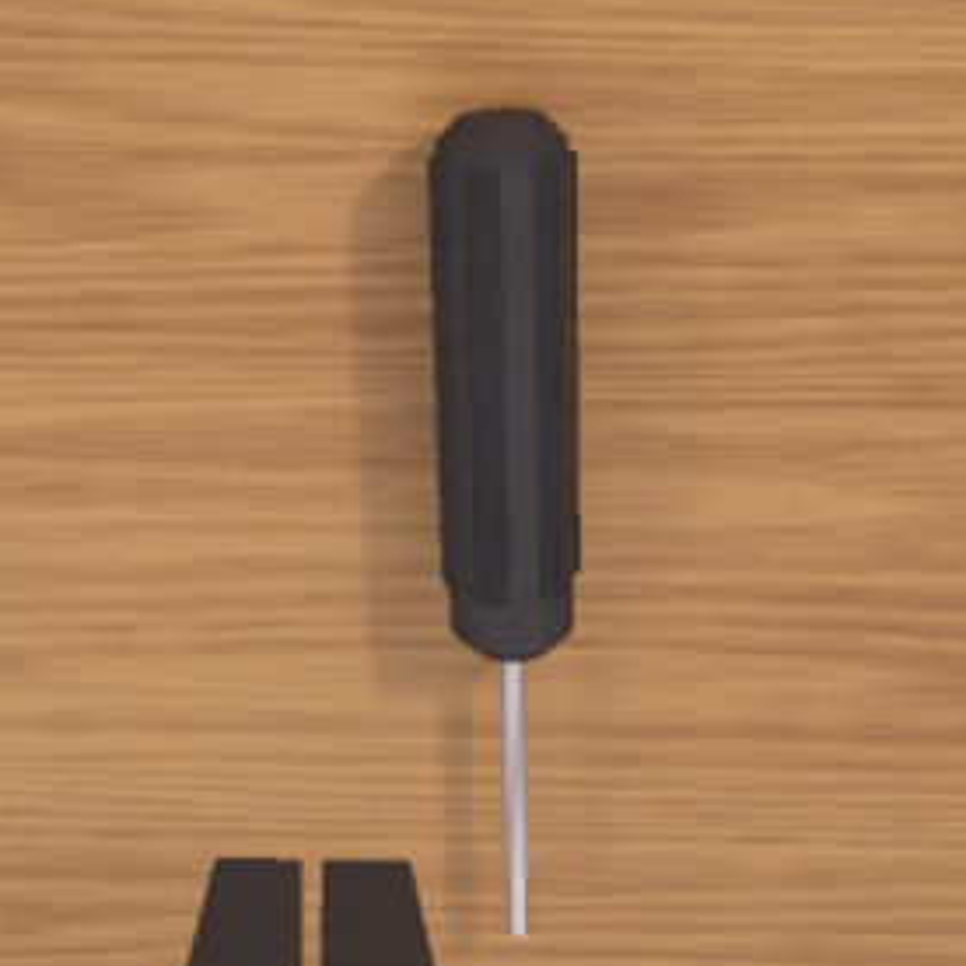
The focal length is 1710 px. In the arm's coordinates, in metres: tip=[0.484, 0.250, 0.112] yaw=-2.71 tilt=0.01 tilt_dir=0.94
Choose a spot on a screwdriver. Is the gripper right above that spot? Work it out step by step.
Screwdriver: at (505, 411)
Where the gripper would land: (329, 333)
Offset right in the picture ≈ 0.021 m
Offset up in the picture ≈ -0.004 m
Picture right, in the arm's axes = (cos(yaw), sin(yaw)) = (cos(-2.71), sin(-2.71)) = (-0.908, -0.418)
Picture up, in the arm's axes = (-sin(yaw), cos(yaw)) = (0.418, -0.908)
Move = offset right × picture right + offset up × picture up = 0.021 × (-0.908, -0.418) + (-0.004) × (0.418, -0.908) = (-0.021, -0.005) m
Goal = tip + move = (0.484, 0.250) + (-0.021, -0.005) = (0.463, 0.245) m
Distance to move = √((-0.021)² + (-0.005)²) = 0.022 m
Lined up (within 0.02 m)? 0.022 ≥ 0.02, so no
